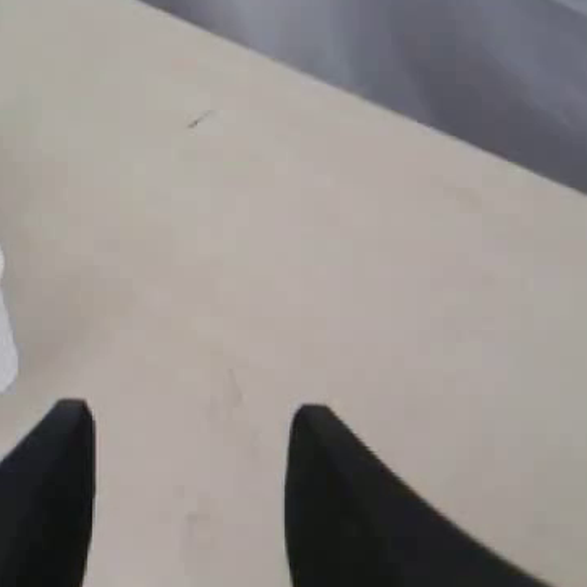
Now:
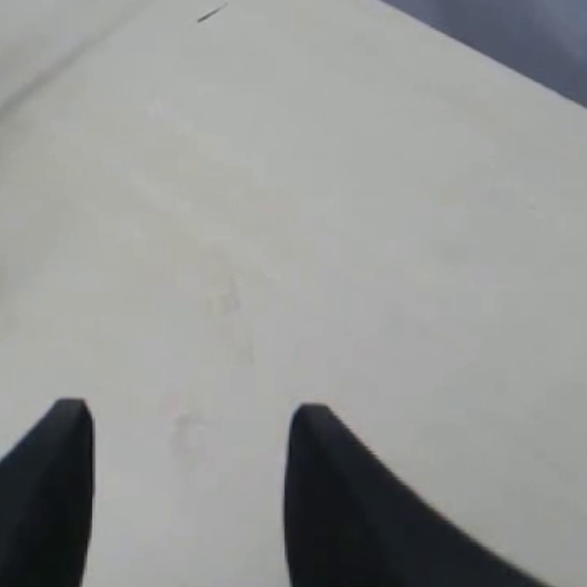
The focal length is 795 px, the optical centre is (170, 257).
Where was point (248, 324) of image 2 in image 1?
[250, 417]
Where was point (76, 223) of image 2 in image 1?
[80, 327]
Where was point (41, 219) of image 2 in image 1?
[45, 324]
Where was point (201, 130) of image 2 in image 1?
[194, 229]
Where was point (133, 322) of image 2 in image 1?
[138, 422]
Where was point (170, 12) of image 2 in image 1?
[160, 118]
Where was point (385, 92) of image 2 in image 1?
[368, 183]
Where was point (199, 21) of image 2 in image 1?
[188, 126]
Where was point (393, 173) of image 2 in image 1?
[381, 260]
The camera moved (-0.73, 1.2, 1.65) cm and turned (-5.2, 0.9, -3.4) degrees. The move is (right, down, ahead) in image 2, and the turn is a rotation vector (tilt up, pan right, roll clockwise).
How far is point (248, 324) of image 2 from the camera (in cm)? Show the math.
Match in image 1: (250, 417)
Lens distortion: small
Corrected for the turn = (250, 417) rotated by (5.2, -0.9, 3.4) degrees = (229, 347)
Disparity in y = 347 - 324 = 23 px
Pixels from centre = 347 - 257 = 90 px
Depth = (focal length * move down - pixels from centre * move ahead) / disparity = (795 * 1.2 - 90 * 1.65) / 23 = (954 - 148.5) / 23 = 805.5 / 23 = 35.0 cm
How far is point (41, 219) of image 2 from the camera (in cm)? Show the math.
Match in image 1: (45, 324)
Lens distortion: small
Corrected for the turn = (45, 324) rotated by (5.2, -0.9, 3.4) degrees = (31, 244)
Disparity in y = 244 - 219 = 25 px
Pixels from centre = 244 - 257 = -13 px
Depth = (focal length * move down - pixels from centre * move ahead) / disparity = (795 * 1.2 - (-13) * 1.65) / 25 = (954 - (-21.45)) / 25 = 975.45 / 25 = 39.0 cm
